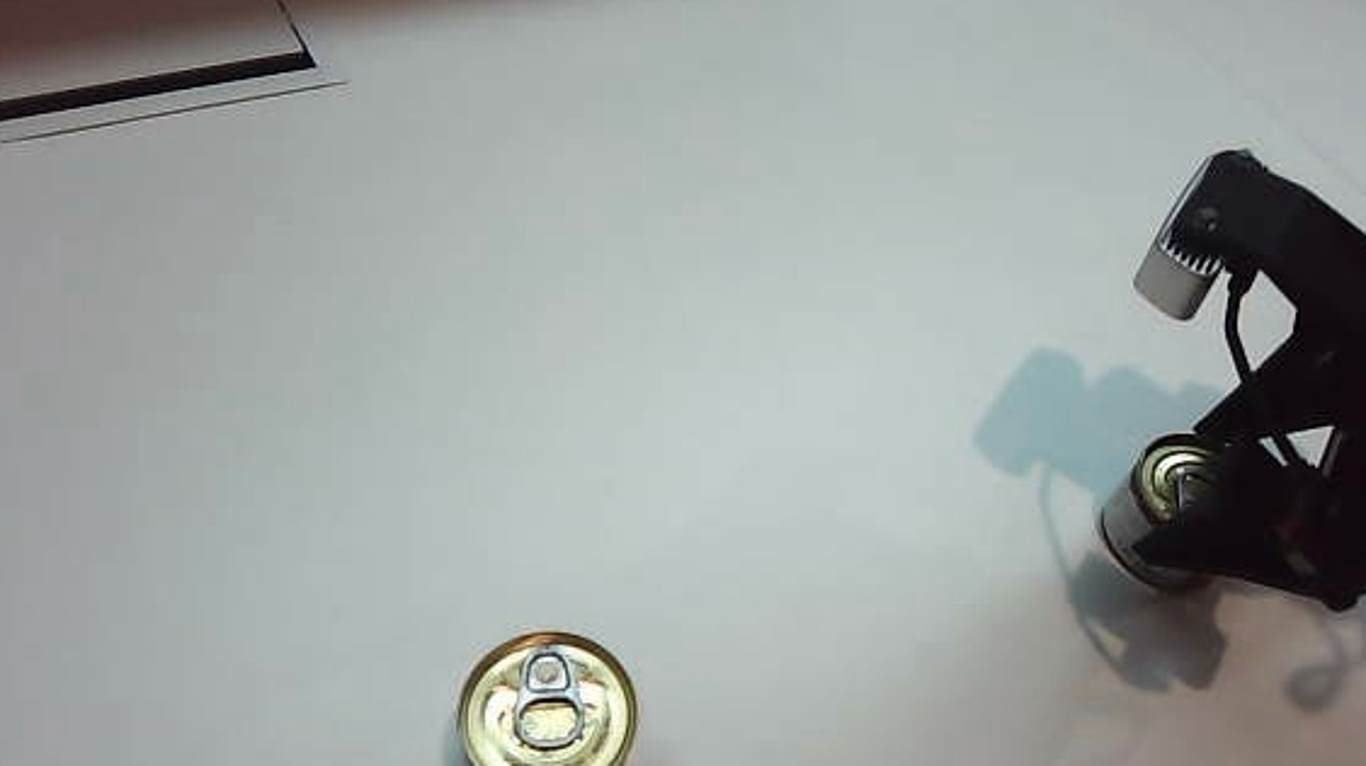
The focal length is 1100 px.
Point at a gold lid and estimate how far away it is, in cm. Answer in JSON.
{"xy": [544, 709], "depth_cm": 32.2}
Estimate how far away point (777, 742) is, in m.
0.389
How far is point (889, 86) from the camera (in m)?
0.644
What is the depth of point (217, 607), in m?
0.384
